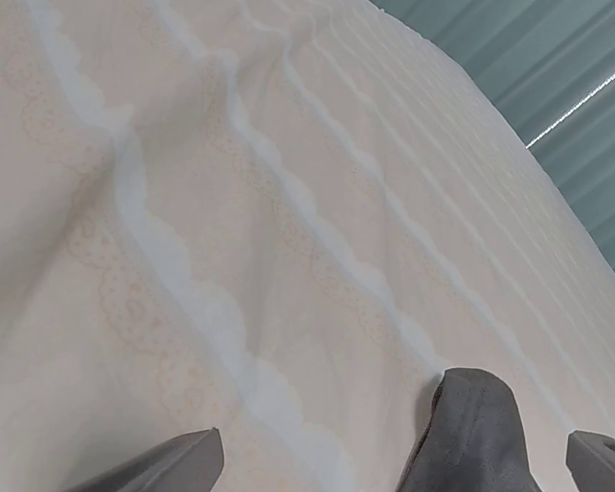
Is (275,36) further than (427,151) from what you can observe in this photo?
No

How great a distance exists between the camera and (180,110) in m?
0.155

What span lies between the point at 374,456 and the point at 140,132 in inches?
5.57

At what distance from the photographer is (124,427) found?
0.082m

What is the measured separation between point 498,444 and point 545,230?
452 millimetres

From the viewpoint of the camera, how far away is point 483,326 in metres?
0.205

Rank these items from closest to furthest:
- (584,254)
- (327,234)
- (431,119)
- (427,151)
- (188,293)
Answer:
(188,293), (327,234), (427,151), (431,119), (584,254)

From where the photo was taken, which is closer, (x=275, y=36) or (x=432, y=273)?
(x=432, y=273)

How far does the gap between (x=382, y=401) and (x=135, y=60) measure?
17.6 centimetres

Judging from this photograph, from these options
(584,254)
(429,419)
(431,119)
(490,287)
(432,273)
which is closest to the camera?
(429,419)

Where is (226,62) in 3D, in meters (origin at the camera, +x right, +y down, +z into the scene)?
(-0.047, -0.099, 0.198)

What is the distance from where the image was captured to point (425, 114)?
0.398 metres

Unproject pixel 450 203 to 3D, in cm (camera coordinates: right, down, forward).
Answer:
(11.3, -3.5, 28.6)

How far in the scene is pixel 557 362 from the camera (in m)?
0.244

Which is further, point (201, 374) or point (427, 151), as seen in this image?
point (427, 151)

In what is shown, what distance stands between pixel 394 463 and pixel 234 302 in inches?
3.04

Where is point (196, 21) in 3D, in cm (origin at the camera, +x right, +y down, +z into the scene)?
(-7.1, -13.2, 20.7)

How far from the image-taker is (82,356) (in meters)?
0.086

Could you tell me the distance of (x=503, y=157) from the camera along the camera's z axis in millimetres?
585

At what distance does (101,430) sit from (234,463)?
3.4 cm

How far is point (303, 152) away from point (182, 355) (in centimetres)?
12.8

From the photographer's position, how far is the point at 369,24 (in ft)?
1.660

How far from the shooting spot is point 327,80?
0.277 metres
